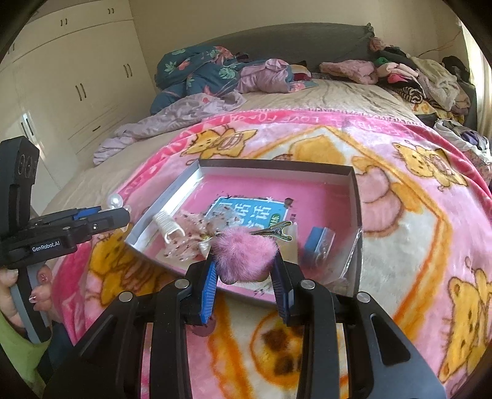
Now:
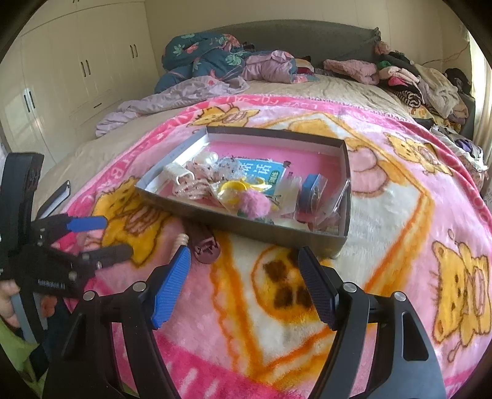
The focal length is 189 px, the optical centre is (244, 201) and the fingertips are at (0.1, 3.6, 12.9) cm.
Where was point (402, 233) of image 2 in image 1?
[418, 279]
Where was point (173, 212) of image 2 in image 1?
[166, 271]
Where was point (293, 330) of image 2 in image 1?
[292, 393]
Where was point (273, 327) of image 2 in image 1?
[272, 391]
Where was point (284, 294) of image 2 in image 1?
[284, 362]
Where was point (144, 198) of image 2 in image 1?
[136, 254]
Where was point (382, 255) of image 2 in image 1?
[394, 310]
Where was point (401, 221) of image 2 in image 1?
[417, 264]
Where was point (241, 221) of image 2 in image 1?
[237, 294]
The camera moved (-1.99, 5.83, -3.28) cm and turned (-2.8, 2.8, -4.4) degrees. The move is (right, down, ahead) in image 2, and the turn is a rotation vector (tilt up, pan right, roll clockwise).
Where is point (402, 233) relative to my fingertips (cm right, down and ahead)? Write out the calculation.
In image 1: (418, 279)
Lens distortion: too large to triangulate
Depth by eye ≈ 18.6 cm
Right of the camera ≈ 21.5 cm
Down from the camera ≈ 4.3 cm
From the fingertips = (right, down, depth) - fingertips = (21.5, 4.3, 18.6) - (0.1, 3.6, 12.9) = (21.4, 0.7, 5.7) cm
Would closing now pinch that exact spot? no
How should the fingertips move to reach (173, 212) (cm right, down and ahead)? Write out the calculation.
In image 1: (166, 271)
Lens distortion: too large to triangulate
Depth by eye ≈ 26.1 cm
Right of the camera ≈ -10.3 cm
Down from the camera ≈ 1.6 cm
From the fingertips = (right, down, depth) - fingertips = (-10.3, 1.6, 26.1) - (0.1, 3.6, 12.9) = (-10.4, -2.0, 13.2) cm
Would closing now pinch that exact spot? no
